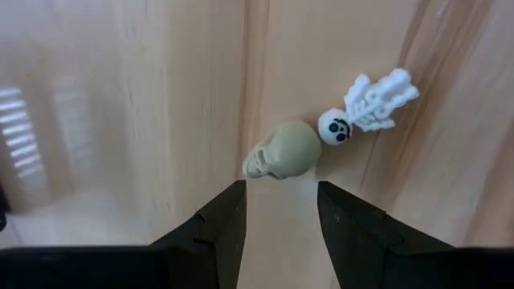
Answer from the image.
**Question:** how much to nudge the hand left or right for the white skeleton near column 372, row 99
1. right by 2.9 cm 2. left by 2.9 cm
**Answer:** 1

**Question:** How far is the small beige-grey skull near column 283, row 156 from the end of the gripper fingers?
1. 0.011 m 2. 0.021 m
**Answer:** 2

